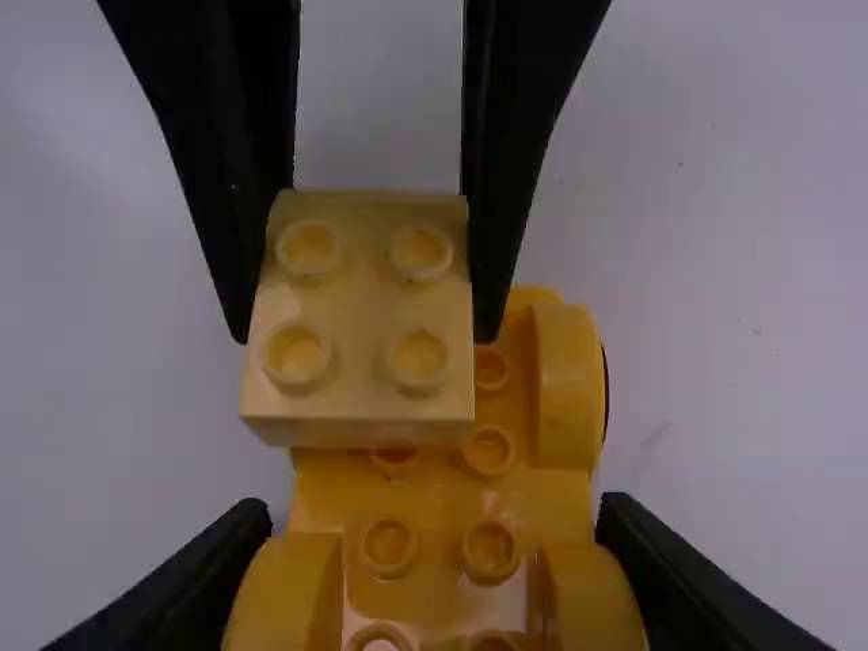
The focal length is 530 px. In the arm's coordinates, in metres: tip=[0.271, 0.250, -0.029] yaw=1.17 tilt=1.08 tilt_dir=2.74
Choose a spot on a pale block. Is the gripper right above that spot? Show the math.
Pale block: pixel (361, 318)
Going straight down, the gripper lands at: (439, 526)
Offset right in the image ~ -0.011 m
Offset up in the image ~ 0.019 m
Image right, in the arm's axes = (cos(yaw), sin(yaw)) = (cos(1.17), sin(1.17)) = (0.390, 0.921)
Image up, in the arm's axes = (-sin(yaw), cos(yaw)) = (-0.921, 0.390)
Move = offset right * image right + offset up * image up = -0.011 * (0.390, 0.921) + 0.019 * (-0.921, 0.390) = (-0.022, -0.003) m
Target = tip + move = (0.271, 0.250) + (-0.022, -0.003) = (0.249, 0.247) m
Length of the move = sqrt((-0.022)**2 + (-0.003)**2) = 0.022 m
Lined up (within 0.02 m)? 0.022 >= 0.02, so no
